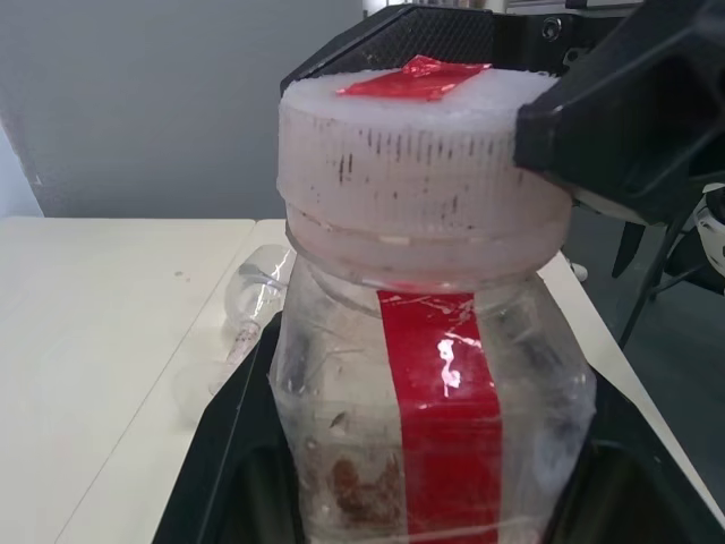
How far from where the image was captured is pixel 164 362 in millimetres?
402

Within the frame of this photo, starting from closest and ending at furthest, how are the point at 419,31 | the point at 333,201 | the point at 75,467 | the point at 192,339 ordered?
the point at 333,201 < the point at 419,31 < the point at 75,467 < the point at 192,339

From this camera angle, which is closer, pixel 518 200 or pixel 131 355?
pixel 518 200

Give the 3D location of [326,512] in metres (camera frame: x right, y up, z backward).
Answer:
(-0.005, -0.034, -0.062)

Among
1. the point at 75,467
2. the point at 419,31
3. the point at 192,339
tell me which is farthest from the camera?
the point at 192,339

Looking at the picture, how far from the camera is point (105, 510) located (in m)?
0.284

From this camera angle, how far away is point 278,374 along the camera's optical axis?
6.5cm

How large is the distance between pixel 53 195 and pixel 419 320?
892mm

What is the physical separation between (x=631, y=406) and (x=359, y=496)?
0.042 metres

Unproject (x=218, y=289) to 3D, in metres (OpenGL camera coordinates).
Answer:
(-0.163, -0.018, -0.503)

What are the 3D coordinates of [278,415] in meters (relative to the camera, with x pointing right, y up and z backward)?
(-0.012, -0.020, -0.062)

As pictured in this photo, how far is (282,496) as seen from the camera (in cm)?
6.2

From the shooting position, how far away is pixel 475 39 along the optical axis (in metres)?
0.097

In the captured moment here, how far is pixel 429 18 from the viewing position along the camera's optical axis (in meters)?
0.088

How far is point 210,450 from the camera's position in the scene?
58 millimetres

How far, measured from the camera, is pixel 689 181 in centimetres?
6.4

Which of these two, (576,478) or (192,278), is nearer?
(576,478)

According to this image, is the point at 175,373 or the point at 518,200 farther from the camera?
the point at 175,373

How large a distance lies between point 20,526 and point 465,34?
0.363m

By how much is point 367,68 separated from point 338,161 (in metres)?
0.035

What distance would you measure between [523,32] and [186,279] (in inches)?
19.32

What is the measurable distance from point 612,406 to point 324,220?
5.0 cm

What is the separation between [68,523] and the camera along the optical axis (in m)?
0.277
